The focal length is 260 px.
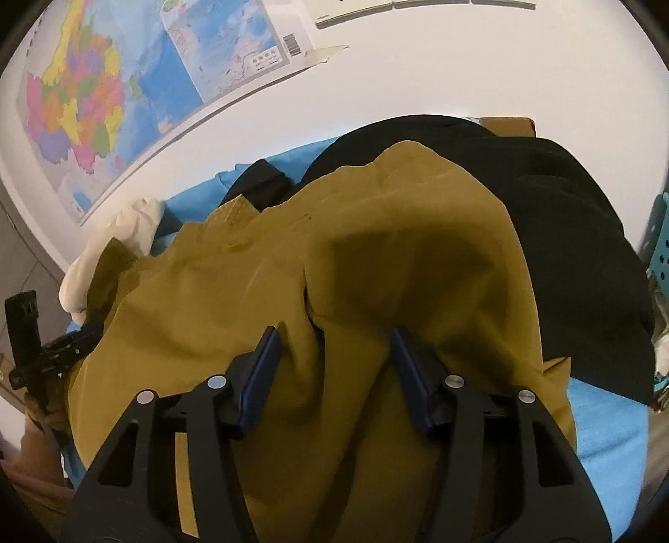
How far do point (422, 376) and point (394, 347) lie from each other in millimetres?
22

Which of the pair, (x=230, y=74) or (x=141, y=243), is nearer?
(x=230, y=74)

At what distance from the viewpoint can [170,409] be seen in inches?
2.41

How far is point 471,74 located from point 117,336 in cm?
41.3

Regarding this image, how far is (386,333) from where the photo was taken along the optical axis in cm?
10.4

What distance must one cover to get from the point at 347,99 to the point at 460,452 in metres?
0.328

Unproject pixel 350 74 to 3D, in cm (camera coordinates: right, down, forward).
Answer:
(2.3, -22.8, 23.2)

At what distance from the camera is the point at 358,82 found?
0.780 ft

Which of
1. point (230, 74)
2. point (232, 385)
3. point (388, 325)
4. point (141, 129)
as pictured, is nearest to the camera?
point (232, 385)

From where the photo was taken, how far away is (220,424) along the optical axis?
0.190 ft

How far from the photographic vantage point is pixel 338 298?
0.331 ft

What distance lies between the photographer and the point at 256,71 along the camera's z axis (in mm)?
240

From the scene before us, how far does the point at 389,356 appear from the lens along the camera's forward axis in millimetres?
100

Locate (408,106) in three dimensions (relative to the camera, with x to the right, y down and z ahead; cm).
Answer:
(9.2, -19.6, 24.7)

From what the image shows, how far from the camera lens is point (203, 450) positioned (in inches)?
1.77

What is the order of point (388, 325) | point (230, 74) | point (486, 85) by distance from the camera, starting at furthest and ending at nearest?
point (230, 74)
point (486, 85)
point (388, 325)

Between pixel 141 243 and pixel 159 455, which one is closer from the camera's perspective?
pixel 159 455

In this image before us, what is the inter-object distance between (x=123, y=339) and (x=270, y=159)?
0.963 ft

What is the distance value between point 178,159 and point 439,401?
477 mm

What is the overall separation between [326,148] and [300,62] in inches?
4.67

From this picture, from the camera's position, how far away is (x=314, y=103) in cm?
26.7

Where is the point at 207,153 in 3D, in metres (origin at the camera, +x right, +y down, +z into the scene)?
(-0.194, -0.190, 0.344)

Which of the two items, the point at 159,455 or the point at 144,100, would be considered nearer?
the point at 159,455
